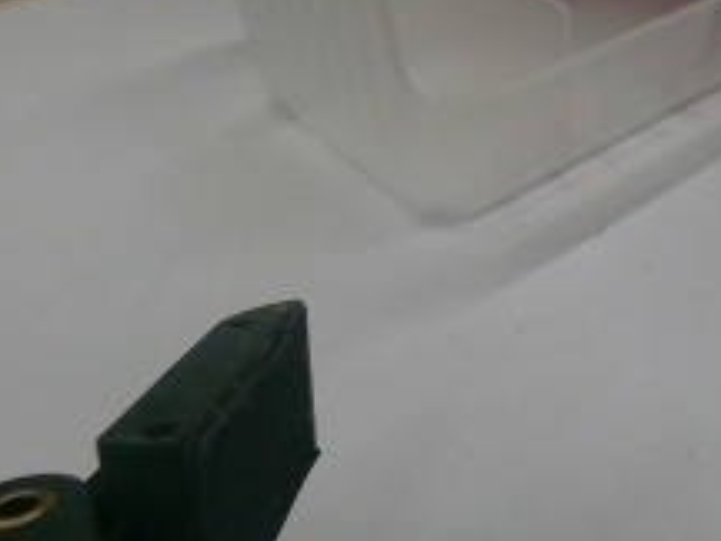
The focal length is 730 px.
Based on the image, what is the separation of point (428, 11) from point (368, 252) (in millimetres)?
105

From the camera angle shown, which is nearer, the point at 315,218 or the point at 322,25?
the point at 322,25

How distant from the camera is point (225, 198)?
0.275m

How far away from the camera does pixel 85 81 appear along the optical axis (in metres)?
0.346

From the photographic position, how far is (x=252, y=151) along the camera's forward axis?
0.295 metres

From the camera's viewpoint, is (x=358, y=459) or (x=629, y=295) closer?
(x=358, y=459)

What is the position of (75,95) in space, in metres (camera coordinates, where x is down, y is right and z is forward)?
(-0.074, -0.119, 0.339)

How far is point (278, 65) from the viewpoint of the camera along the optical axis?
290 mm

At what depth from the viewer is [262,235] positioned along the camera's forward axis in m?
0.257

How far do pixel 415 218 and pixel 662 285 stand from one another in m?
0.088

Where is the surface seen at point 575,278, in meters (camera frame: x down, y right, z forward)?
(0.003, 0.069, 0.226)

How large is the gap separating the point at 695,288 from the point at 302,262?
12.8 centimetres

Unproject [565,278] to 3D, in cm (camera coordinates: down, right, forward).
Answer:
(0.3, 6.6, 22.7)

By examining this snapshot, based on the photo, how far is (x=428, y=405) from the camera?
19.7cm

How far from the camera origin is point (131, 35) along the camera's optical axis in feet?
1.244

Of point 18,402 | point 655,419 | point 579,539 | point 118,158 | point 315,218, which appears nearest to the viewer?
point 579,539

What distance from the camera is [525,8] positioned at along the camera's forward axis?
0.238 meters

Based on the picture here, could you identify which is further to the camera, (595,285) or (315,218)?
(315,218)

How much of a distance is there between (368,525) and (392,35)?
0.130 metres

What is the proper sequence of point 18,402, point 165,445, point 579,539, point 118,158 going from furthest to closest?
point 118,158, point 18,402, point 579,539, point 165,445

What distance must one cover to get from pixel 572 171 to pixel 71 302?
0.579ft

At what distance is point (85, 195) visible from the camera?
28.3 cm

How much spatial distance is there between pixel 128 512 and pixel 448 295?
16.4cm
